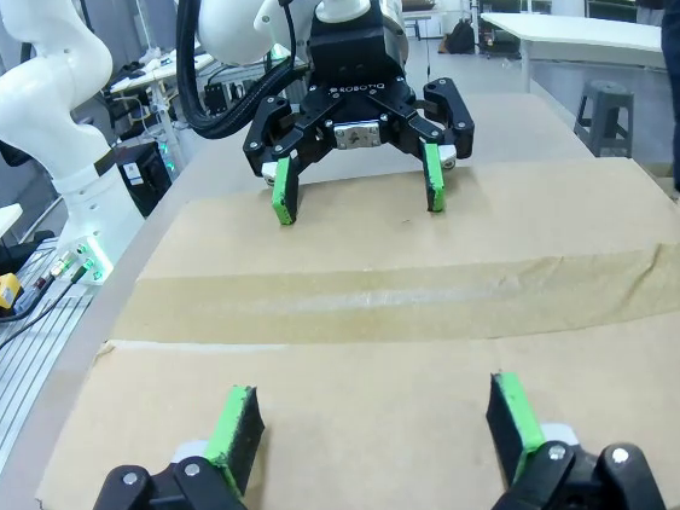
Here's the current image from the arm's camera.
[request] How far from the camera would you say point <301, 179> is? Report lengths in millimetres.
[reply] Approx. 550 mm.
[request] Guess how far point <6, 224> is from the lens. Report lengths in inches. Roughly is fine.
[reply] Approx. 30 in.
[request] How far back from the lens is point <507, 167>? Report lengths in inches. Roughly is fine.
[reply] Approx. 11 in.
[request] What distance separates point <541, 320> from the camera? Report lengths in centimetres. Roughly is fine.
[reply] Approx. 18 cm.
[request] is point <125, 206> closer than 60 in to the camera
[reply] Yep.
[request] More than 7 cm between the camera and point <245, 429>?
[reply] Yep.
